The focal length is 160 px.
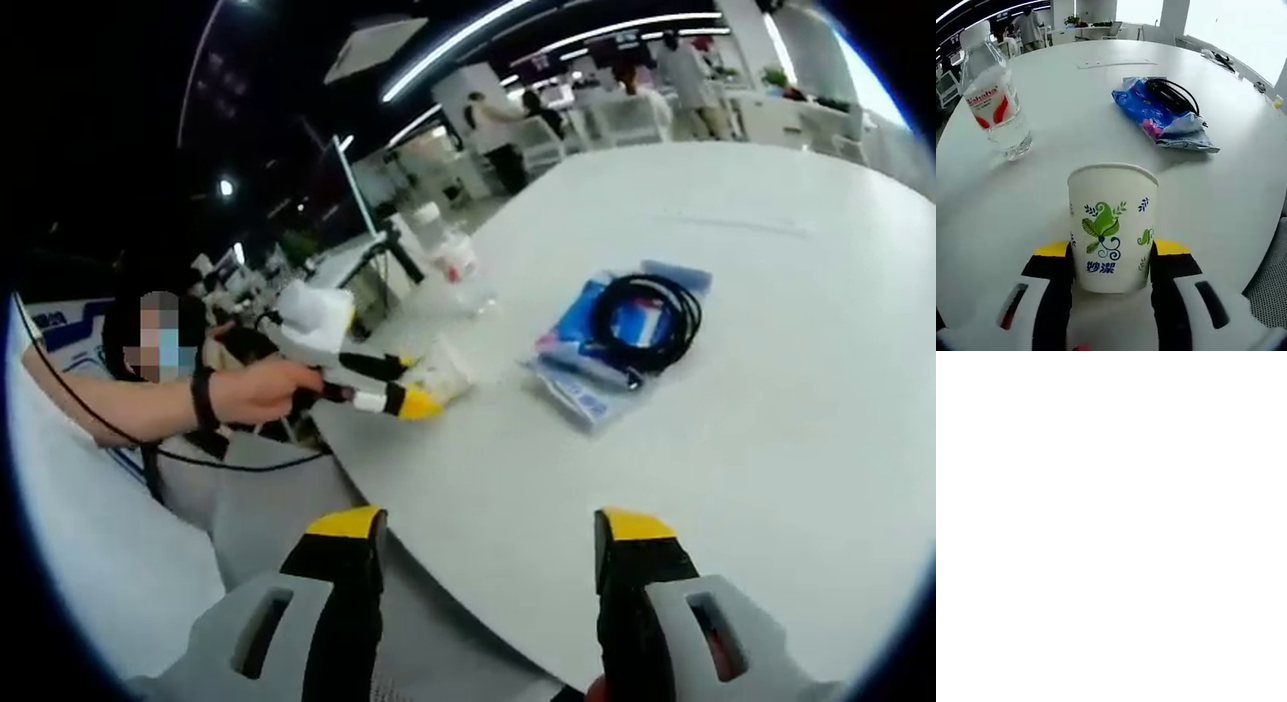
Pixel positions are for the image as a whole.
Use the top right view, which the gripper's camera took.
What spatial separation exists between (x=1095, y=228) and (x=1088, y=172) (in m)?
0.035

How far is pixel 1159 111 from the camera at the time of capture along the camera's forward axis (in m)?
0.212

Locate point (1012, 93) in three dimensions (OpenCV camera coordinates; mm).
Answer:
(-100, -83, 117)

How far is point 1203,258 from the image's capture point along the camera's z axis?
0.125 metres

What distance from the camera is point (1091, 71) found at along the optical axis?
0.338 metres

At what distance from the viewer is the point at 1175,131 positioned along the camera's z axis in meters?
0.185

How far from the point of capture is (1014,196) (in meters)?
0.151

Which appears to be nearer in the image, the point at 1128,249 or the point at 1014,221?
the point at 1128,249

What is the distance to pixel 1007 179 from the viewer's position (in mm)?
161

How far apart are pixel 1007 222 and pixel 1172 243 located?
15.9 cm

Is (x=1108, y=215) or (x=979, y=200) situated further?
(x=979, y=200)

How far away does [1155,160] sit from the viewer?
0.188 metres

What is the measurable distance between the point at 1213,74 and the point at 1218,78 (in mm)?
44

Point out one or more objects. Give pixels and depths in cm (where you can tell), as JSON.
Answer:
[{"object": "blue plastic packet", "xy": [1165, 117], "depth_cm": 20.5}, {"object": "clear water bottle", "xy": [993, 95]}, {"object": "paper cup", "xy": [1112, 226], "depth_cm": 8.3}, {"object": "coiled black cable", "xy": [1174, 95]}, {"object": "round white table", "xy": [1224, 212], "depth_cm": 15.3}]

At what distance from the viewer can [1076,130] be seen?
0.686 feet

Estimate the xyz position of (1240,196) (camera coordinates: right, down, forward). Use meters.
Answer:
(0.189, 0.031, 0.166)

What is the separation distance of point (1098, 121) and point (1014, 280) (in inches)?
9.20

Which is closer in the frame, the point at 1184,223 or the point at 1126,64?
the point at 1184,223
